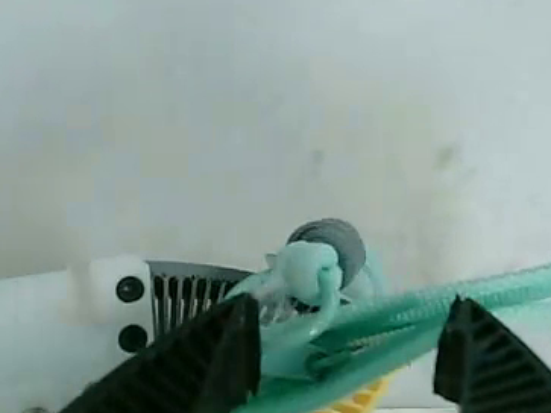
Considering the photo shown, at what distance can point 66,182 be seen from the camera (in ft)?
1.242

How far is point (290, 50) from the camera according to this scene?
0.398m

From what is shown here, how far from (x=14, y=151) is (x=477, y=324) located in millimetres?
325

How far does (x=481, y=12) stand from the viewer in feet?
1.313

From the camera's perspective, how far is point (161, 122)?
388 millimetres

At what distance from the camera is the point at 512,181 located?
36.4 centimetres

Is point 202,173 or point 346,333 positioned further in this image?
point 202,173

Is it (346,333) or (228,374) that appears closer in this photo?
(228,374)

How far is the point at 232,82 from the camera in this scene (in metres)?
0.394

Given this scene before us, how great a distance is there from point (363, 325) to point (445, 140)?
24.6cm

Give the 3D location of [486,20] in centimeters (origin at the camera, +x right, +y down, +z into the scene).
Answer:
(12.4, -10.9, 39.8)

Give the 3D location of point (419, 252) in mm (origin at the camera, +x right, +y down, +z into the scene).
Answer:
(75, 24, 355)

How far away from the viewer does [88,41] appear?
40.7 cm

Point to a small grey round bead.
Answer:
(330,237)

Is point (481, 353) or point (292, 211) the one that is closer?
point (481, 353)

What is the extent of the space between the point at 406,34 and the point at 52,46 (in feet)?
0.681

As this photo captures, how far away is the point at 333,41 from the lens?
1.309ft

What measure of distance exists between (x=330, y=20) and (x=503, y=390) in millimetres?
332
